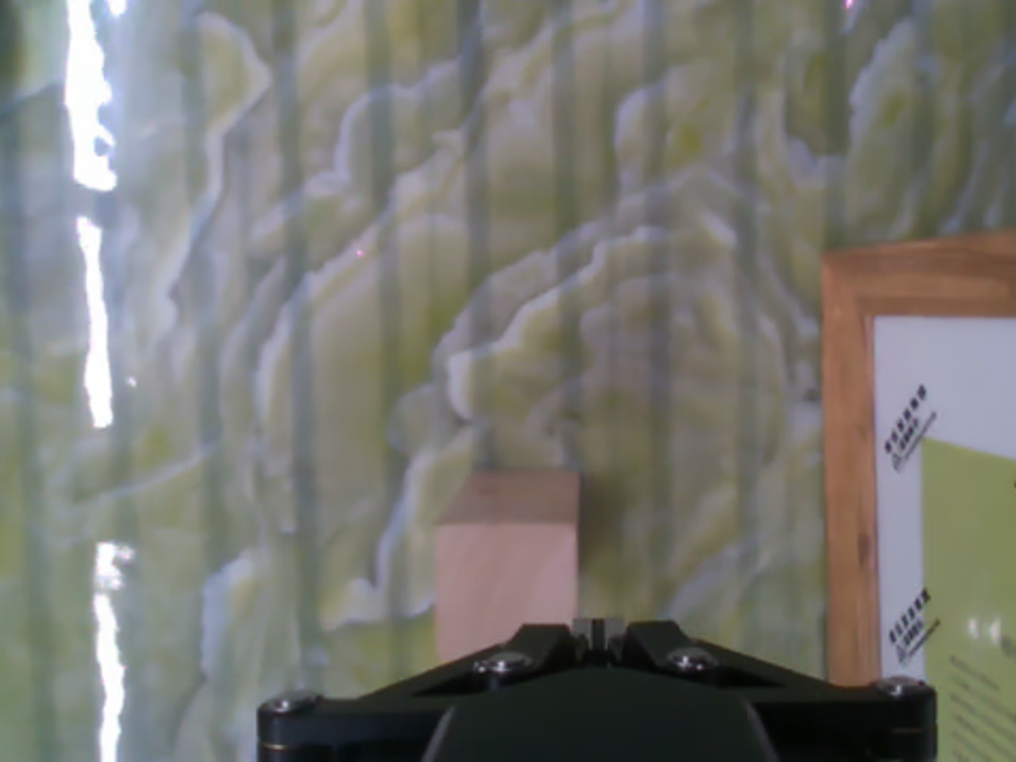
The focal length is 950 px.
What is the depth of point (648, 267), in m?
0.43
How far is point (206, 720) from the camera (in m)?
0.44
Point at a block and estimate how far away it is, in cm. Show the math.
Position in the image: (506, 542)
Endpoints: (437, 566), (576, 566)
Span in the image = 576 - 437 = 139 px
Real span ≈ 4.9 cm
Distance from the camera = focal length * real span / span in the image = 950 * 4.9 / 139 = 33.5 cm
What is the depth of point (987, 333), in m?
0.33
